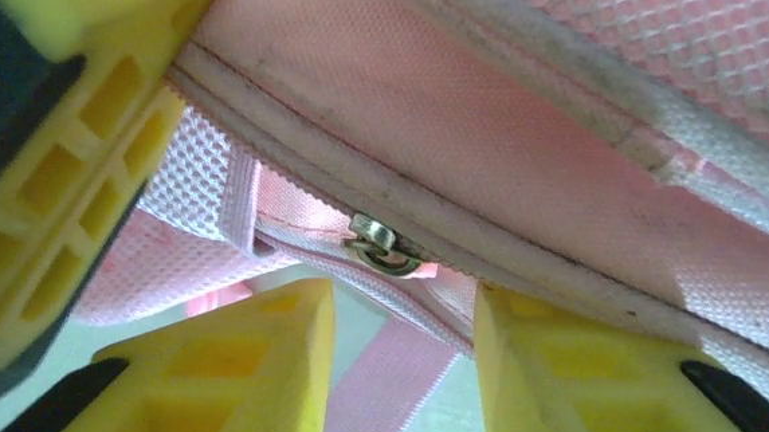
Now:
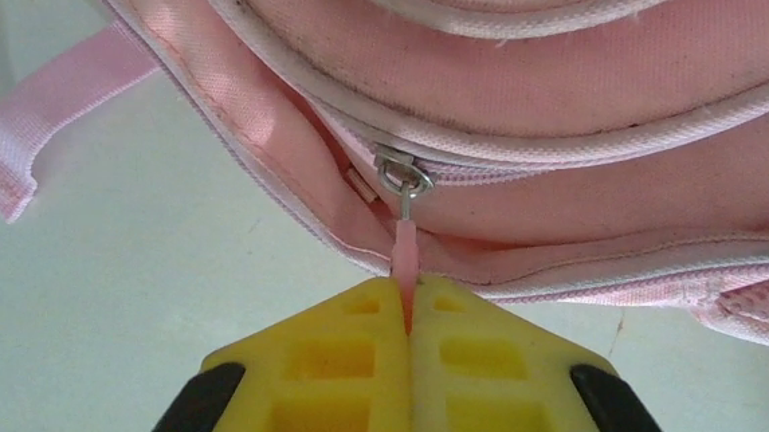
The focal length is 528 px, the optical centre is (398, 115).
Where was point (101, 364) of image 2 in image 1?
out of view
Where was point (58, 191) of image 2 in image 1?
hidden
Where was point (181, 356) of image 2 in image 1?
out of view
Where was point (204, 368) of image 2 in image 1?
on the gripper
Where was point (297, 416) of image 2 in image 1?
on the gripper
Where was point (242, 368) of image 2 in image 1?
on the gripper
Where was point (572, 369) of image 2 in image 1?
on the gripper
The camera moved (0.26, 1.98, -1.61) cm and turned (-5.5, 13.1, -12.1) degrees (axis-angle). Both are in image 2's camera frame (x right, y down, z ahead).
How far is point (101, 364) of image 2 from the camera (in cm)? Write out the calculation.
Match in image 1: out of view, so can't triangulate
Depth: about 19.5 cm
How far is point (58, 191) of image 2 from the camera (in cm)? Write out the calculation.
Match in image 1: hidden, so can't triangulate
Depth: about 19.7 cm
